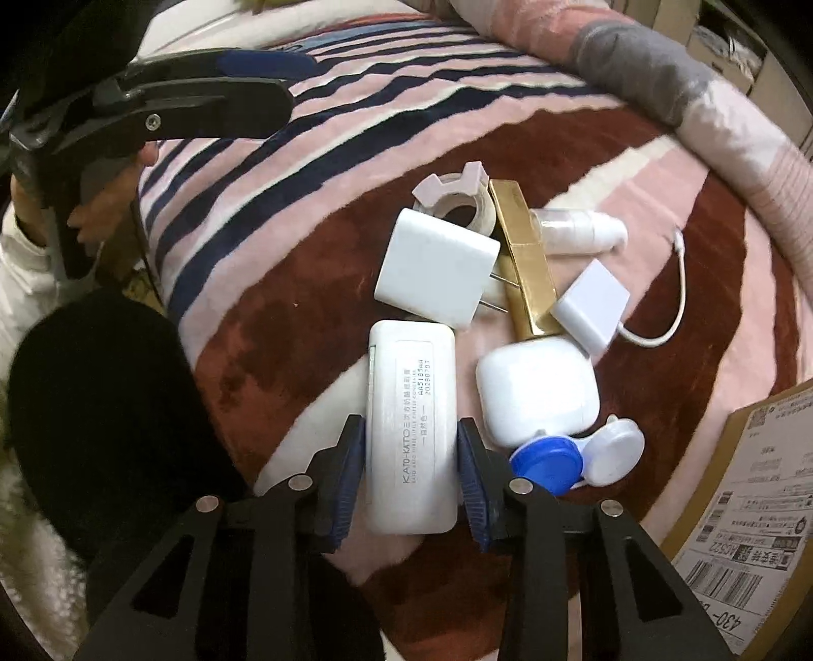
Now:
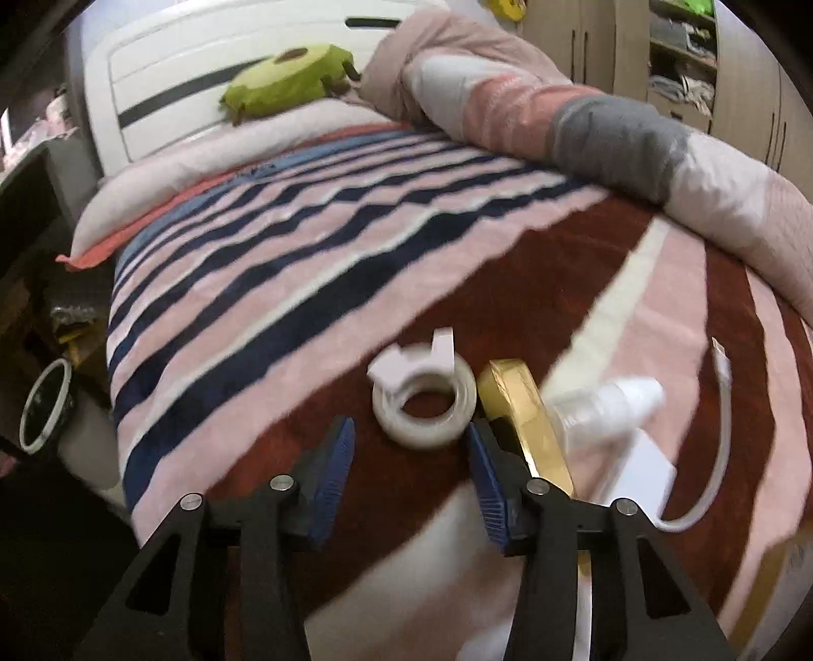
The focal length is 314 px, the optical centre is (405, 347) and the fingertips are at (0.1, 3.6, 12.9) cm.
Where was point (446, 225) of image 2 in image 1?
[472, 97]
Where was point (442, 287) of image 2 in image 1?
[467, 137]
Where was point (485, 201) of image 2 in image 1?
[507, 85]
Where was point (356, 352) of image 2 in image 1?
[399, 167]
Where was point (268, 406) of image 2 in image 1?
[325, 204]
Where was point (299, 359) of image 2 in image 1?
[350, 174]
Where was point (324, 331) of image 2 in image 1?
[371, 158]
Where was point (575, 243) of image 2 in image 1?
[582, 128]
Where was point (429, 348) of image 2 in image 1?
[459, 175]
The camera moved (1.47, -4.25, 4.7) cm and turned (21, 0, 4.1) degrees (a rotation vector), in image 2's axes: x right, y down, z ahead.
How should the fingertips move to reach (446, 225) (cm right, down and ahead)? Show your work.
Match in image 1: (472, 97)
Lens distortion: too large to triangulate
Depth by eye: about 23.0 cm
Right of the camera: about 3.2 cm
Down from the camera: about -9.5 cm
Offset = (right, down, depth) - fingertips = (3.2, -9.5, 23.0) - (0.1, 3.6, 12.9) = (3.1, -13.1, 10.1) cm
If I closed now, would that point be between the fingertips? no
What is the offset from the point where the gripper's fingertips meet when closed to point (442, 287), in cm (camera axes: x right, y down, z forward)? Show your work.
Match in image 1: (467, 137)
Lens distortion: too large to triangulate
Depth by eye: about 18.1 cm
Right of the camera = (x - centre x) * depth / focal length = (442 - 405) * 18.1 / 314 = 2.1 cm
Down from the camera = (y - centre y) * depth / focal length = (287 - 347) * 18.1 / 314 = -3.5 cm
Offset = (right, down, depth) - fingertips = (2.1, -3.5, 18.1) - (0.1, 3.6, 12.9) = (2.0, -7.1, 5.2) cm
If I closed now, would that point be between the fingertips? no
